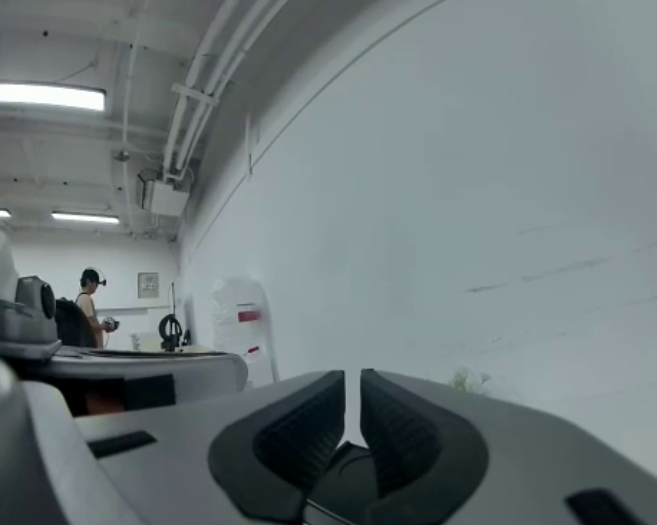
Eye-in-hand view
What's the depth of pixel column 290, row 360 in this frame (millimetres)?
1024
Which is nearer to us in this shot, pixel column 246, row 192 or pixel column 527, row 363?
pixel column 527, row 363
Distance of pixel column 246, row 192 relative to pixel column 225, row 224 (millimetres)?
462
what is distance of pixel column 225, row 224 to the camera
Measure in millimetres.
1805
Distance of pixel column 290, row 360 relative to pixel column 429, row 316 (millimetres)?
760
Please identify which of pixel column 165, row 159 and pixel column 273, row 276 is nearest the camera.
pixel column 273, row 276
